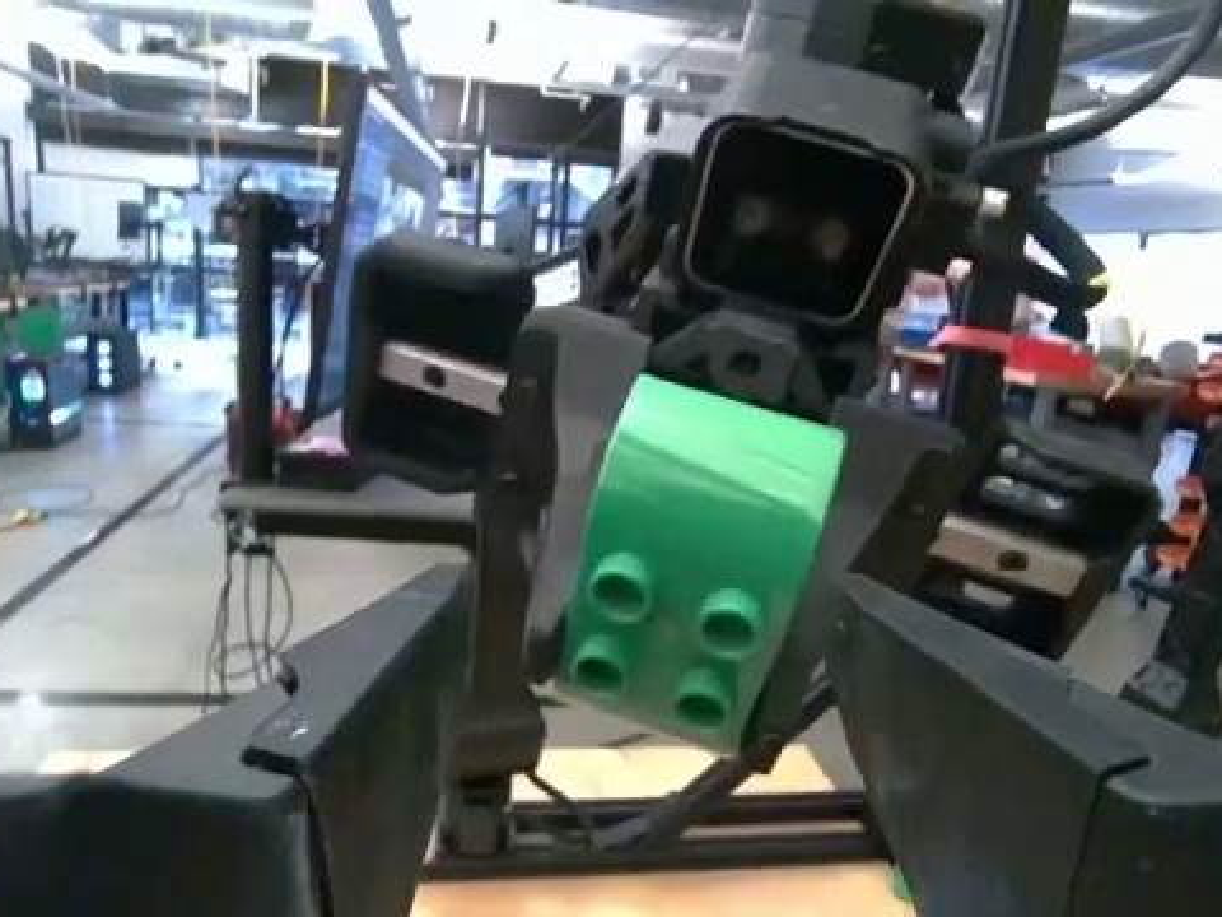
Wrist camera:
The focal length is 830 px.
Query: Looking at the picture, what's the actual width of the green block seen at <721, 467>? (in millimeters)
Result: 32 mm.
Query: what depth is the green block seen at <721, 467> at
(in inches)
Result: 4.6 in.
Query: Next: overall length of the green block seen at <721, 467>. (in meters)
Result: 0.054 m.
